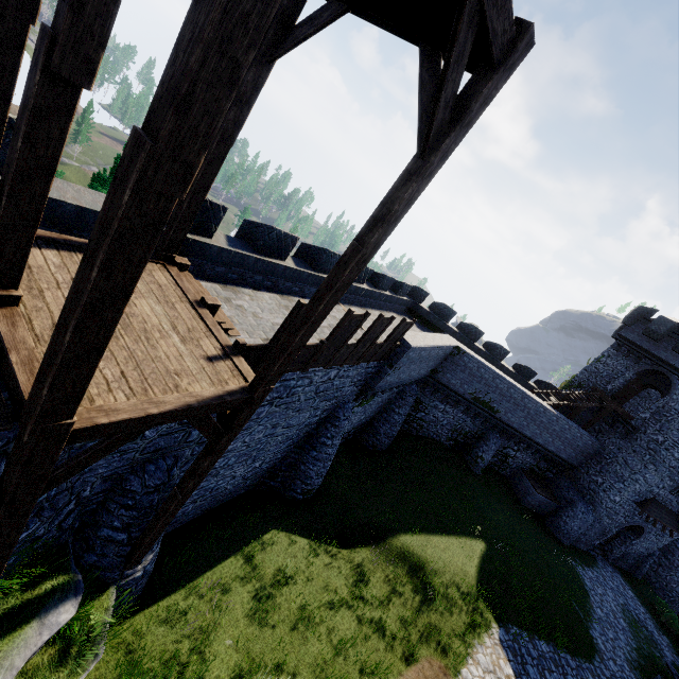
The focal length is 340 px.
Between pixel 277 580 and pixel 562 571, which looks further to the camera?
pixel 562 571

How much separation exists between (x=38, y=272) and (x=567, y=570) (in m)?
29.6

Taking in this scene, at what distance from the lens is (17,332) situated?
13.1 ft

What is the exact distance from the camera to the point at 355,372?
42.4 feet

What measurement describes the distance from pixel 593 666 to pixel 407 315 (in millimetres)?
19947

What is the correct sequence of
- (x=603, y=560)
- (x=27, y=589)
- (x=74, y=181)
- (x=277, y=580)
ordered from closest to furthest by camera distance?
1. (x=27, y=589)
2. (x=277, y=580)
3. (x=603, y=560)
4. (x=74, y=181)

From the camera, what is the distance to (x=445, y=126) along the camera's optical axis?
4086 millimetres

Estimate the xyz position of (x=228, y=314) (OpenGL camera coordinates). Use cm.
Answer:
(-287, 64, -878)

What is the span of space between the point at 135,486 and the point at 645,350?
3475 cm

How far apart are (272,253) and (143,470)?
699 cm

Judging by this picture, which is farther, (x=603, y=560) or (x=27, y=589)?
(x=603, y=560)

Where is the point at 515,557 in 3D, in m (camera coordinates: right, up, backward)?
(9.89, -12.28, -19.12)

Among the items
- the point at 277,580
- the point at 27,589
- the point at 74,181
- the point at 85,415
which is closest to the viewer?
the point at 85,415

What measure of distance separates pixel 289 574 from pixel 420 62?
13797mm

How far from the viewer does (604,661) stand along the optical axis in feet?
54.6

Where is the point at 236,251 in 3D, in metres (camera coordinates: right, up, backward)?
(-2.92, 2.47, -9.57)

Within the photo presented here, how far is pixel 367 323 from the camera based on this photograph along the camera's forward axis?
1602cm

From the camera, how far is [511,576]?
17.1 meters

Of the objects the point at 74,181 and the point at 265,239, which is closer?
the point at 265,239

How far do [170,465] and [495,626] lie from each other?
50.0 ft

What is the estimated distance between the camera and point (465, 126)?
4.18 meters

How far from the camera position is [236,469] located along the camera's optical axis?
11820mm

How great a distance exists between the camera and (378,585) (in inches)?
547
